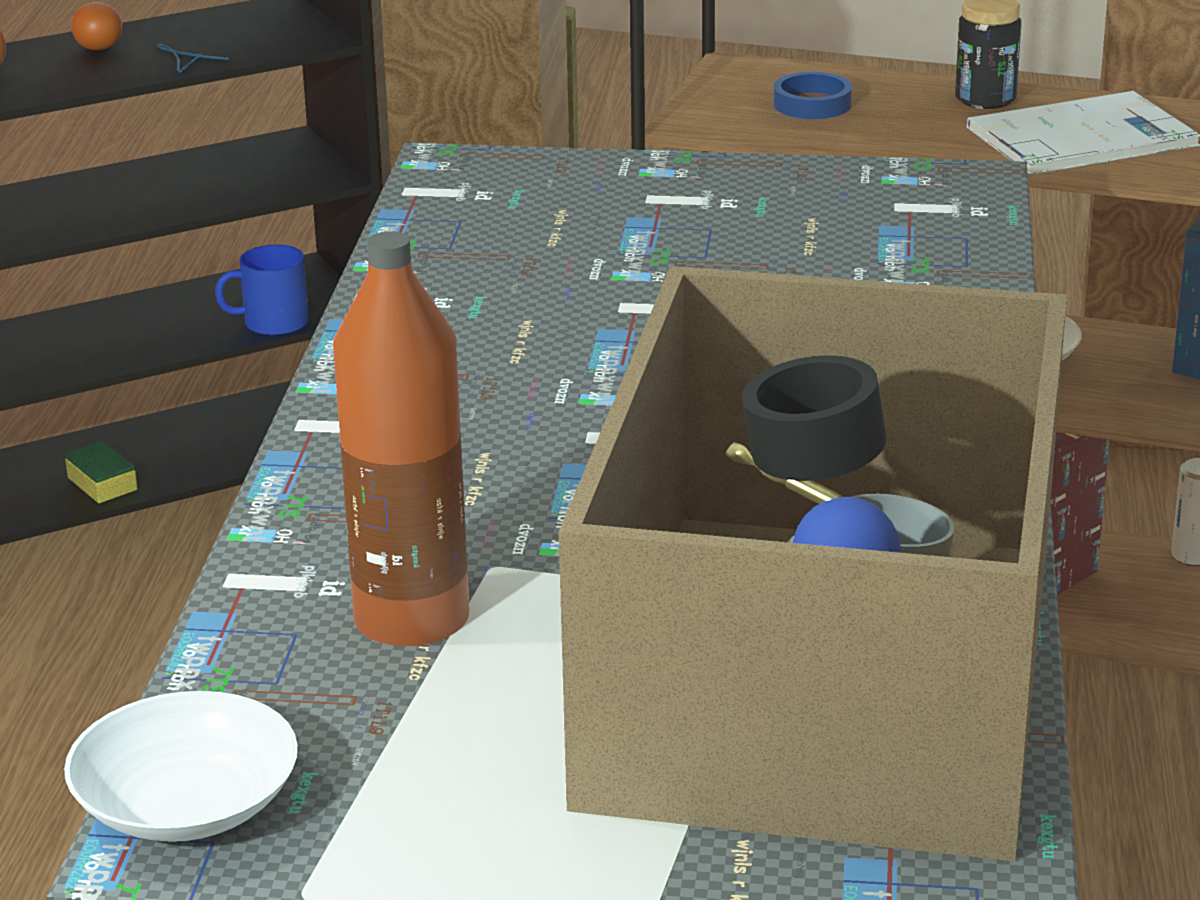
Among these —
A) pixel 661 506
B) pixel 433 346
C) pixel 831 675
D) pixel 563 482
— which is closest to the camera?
pixel 831 675

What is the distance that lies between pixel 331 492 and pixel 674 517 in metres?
0.297

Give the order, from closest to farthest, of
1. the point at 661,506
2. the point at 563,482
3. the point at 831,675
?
the point at 831,675 → the point at 661,506 → the point at 563,482

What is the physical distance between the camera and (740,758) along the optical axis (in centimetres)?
168.6

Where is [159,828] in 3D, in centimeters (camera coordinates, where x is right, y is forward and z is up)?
(-28.5, 166.5, -24.5)

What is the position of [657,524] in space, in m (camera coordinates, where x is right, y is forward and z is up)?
(0.043, 1.936, -0.056)

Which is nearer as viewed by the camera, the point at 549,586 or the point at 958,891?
the point at 958,891

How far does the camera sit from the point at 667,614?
1.642 m

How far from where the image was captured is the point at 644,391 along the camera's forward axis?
182.9 cm

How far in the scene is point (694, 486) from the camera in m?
2.046

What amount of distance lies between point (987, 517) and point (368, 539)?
488mm

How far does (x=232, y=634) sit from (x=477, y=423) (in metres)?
0.367

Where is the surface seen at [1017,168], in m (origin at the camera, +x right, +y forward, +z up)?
(0.435, 2.681, 0.293)

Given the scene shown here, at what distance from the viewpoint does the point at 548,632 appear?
1928 mm

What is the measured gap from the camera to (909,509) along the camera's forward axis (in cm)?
186.2

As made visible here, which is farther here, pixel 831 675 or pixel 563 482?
pixel 563 482

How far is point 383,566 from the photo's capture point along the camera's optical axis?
6.180 ft

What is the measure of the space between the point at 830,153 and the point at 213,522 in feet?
3.382

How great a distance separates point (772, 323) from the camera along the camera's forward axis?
196.2cm

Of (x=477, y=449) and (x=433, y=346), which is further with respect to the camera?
(x=477, y=449)

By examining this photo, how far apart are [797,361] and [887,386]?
5.37 inches

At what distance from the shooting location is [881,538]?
1713 millimetres

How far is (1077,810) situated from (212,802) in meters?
1.392
